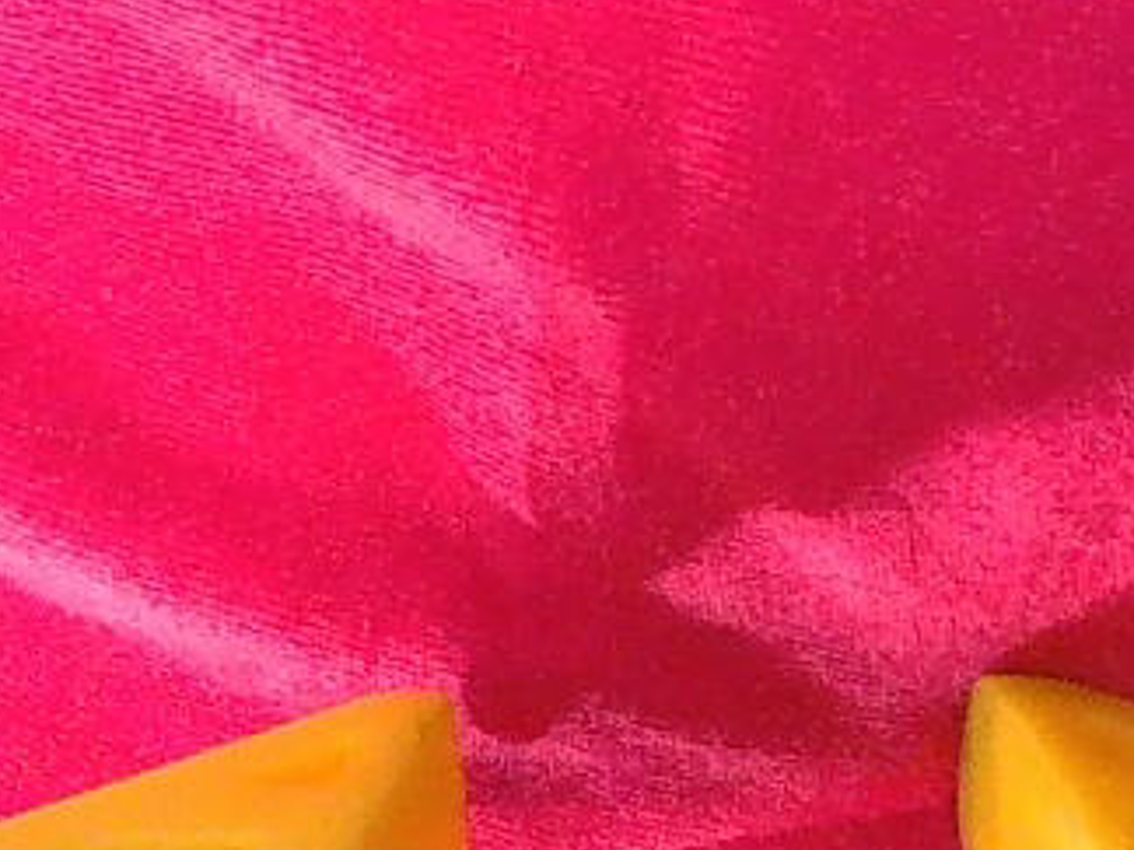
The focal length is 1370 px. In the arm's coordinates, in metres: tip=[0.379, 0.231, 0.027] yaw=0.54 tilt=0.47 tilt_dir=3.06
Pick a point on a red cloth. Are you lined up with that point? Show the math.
Red cloth: at (701, 22)
Where the gripper would land: (720, 749)
Offset right in the picture ≈ 0.000 m
Offset up in the picture ≈ 0.049 m
Picture right, in the arm's axes = (cos(yaw), sin(yaw)) = (cos(0.54), sin(0.54)) = (0.858, 0.514)
Picture up, in the arm's axes = (-sin(yaw), cos(yaw)) = (-0.514, 0.858)
Move = offset right * picture right + offset up * picture up = 0.000 * (0.858, 0.514) + 0.049 * (-0.514, 0.858) = (-0.025, 0.042) m
Goal = tip + move = (0.379, 0.231) + (-0.025, 0.042) = (0.354, 0.273) m
Length of the move = sqrt((-0.025)^2 + 0.042^2) = 0.049 m
Lined up (within 0.02 m)? 0.049 >= 0.02, so no
